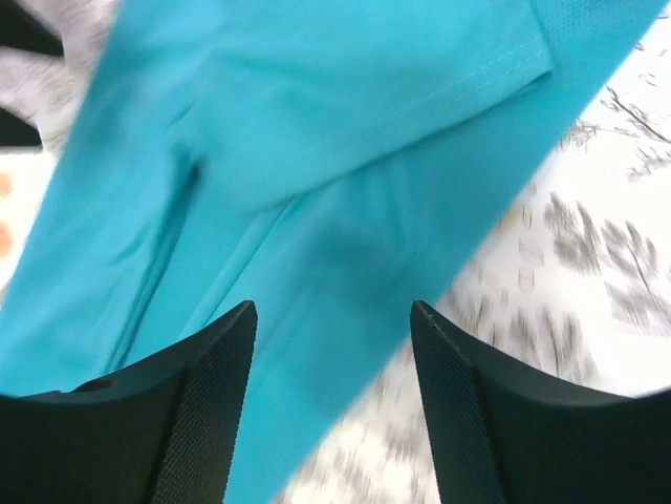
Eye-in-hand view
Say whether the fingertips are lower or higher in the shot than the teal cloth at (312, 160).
lower
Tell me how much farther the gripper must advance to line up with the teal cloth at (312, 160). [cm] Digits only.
6.9
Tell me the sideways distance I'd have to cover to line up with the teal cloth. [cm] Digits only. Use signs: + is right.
-0.9
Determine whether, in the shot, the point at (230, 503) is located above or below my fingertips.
below
